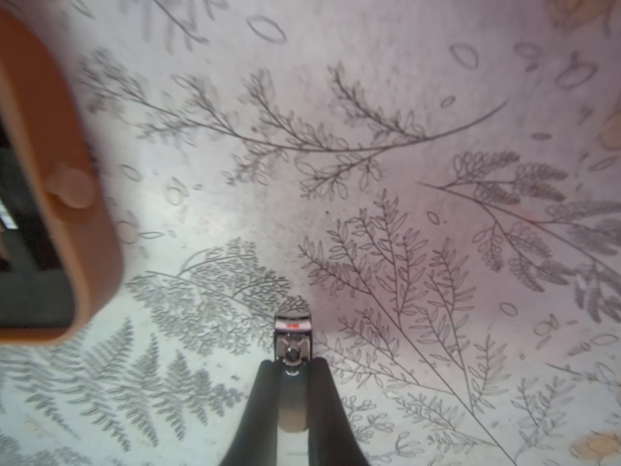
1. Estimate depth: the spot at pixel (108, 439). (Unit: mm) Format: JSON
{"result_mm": 143}
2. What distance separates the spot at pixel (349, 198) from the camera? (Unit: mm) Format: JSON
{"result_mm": 91}
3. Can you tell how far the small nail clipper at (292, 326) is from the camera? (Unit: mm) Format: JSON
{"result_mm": 89}
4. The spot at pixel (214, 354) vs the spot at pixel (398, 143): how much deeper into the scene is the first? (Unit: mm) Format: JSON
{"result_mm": 33}
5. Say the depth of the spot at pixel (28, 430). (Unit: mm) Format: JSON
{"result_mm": 143}
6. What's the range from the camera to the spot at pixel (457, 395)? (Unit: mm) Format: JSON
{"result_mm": 123}
